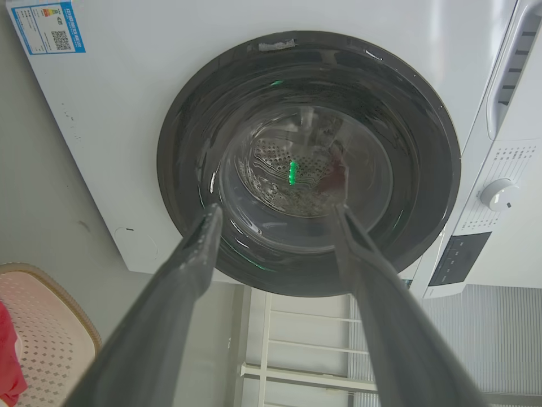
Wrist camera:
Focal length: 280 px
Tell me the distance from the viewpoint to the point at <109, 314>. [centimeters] Close to 71.8 centimeters.
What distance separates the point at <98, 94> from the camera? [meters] The camera is 0.484 meters from the point at <98, 94>.
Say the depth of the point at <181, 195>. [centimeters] The camera is 52.0 centimeters from the point at <181, 195>.
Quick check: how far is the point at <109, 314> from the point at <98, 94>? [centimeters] Somewhere around 54.1 centimeters.
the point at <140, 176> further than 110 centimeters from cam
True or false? false
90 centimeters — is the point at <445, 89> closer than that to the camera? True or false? true
